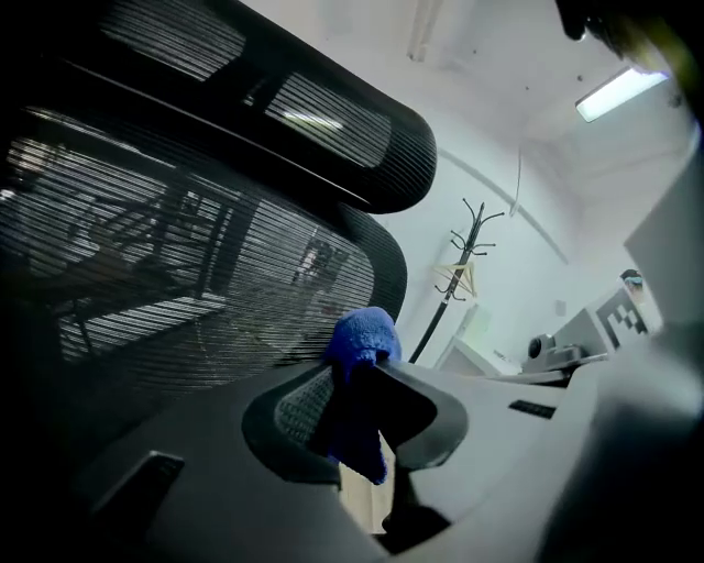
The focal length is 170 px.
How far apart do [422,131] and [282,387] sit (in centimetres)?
22.1

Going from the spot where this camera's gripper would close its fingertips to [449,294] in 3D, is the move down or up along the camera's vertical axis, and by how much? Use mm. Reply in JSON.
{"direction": "down", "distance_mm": 61}

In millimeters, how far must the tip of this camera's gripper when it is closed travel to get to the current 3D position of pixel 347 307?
83

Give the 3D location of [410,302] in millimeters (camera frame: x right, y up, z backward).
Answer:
(478, -204, -1251)

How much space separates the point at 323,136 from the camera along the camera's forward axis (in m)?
0.10

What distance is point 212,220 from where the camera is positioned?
8.6 cm

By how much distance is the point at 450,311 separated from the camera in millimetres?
1229

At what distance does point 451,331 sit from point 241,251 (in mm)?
1560

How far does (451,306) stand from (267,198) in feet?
4.78

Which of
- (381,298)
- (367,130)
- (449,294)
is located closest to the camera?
(367,130)

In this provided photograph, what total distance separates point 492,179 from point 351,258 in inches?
69.29

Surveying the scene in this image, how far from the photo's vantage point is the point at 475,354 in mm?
999

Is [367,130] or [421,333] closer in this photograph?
[367,130]

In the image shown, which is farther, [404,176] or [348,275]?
[348,275]

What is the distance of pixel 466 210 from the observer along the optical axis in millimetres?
1160

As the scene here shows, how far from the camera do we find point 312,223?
0.453ft

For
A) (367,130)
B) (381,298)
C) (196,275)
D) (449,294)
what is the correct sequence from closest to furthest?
(196,275), (367,130), (381,298), (449,294)

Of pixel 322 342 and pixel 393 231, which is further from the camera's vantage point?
pixel 393 231

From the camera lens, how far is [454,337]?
1.24m

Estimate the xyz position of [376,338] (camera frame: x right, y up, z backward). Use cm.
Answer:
(1.6, -3.6, -9.3)

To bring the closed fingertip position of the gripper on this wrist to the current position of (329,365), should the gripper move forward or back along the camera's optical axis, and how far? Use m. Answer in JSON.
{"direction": "back", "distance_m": 0.024}

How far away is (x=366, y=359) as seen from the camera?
0.277 ft

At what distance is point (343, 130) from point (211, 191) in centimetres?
10.8

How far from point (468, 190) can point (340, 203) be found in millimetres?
1565

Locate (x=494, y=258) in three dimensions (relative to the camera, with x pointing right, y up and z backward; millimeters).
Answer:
(1256, 157, -1174)

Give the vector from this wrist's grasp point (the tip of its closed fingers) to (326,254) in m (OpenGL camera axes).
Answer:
(-0.031, 0.075, -0.046)

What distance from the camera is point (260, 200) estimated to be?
10.4cm
